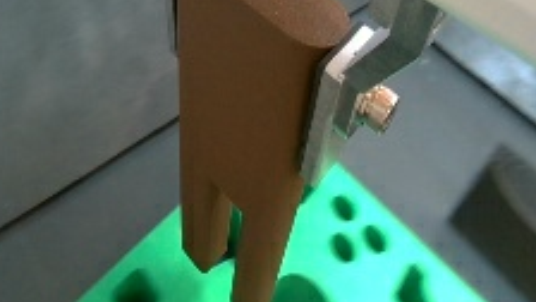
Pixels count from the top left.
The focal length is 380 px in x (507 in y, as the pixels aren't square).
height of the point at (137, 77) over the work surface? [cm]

4.2 cm

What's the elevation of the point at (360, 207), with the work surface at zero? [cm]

5.0 cm

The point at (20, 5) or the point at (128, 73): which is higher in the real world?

The point at (20, 5)

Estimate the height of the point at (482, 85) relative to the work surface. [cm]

0.0 cm

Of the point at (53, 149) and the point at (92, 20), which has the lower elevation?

The point at (53, 149)

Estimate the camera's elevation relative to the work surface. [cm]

29.2 cm

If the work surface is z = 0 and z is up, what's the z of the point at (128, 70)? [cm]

4.8 cm

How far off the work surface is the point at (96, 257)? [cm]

0.0 cm

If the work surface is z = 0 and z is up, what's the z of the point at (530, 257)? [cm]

3.2 cm

